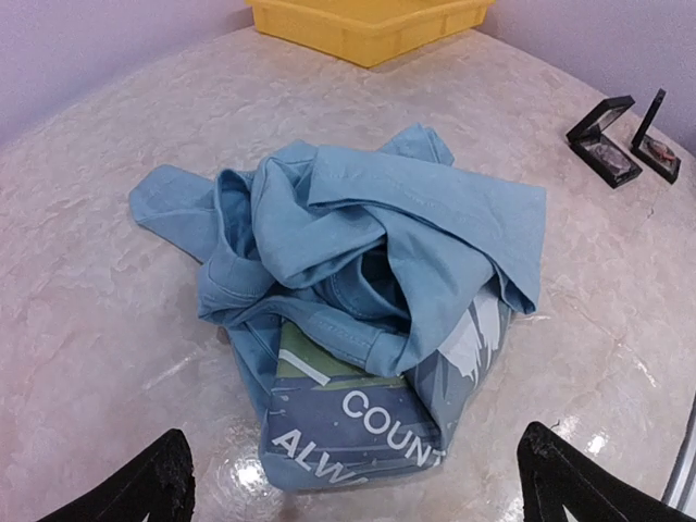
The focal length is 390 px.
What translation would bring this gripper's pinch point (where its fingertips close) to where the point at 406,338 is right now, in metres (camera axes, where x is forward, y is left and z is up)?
(0.061, -0.022, 0.019)

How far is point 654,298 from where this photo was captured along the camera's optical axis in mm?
245

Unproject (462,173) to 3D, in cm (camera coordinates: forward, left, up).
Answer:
(20.9, -6.5, 5.0)

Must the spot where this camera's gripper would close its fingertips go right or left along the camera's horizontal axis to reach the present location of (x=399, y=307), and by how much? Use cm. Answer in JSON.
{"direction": "right", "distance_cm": 2.1}

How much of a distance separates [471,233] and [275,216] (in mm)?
94

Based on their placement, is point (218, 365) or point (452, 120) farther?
point (452, 120)

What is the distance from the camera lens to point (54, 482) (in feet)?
0.497

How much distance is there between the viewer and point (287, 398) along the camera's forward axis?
153 millimetres

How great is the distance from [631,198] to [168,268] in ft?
1.399

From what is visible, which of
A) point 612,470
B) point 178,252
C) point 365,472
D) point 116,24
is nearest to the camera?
point 365,472

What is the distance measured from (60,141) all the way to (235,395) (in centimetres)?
36.8

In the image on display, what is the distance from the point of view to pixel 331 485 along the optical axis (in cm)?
15.1

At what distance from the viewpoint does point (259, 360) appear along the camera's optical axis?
0.191 m

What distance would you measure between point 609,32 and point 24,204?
32.36 inches

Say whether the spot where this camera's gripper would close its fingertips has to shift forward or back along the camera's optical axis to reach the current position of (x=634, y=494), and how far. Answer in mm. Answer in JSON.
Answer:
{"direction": "back", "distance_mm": 43}

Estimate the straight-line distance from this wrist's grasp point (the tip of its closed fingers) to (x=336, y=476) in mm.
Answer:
67

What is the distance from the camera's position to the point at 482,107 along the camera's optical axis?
0.389 metres

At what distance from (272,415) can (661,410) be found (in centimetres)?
25.4

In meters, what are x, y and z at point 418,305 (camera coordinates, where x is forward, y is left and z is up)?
(0.153, -0.028, -0.017)

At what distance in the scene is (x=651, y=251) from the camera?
0.902 feet

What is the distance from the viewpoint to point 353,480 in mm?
149

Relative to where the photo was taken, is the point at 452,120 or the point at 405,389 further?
the point at 452,120

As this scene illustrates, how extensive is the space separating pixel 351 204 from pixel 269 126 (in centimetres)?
21.4

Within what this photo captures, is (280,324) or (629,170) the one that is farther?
(629,170)

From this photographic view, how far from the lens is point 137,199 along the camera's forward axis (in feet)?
0.871

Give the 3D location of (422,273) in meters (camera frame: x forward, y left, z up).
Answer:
(0.161, -0.031, -0.005)

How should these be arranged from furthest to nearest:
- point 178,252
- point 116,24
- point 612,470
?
point 116,24 → point 178,252 → point 612,470
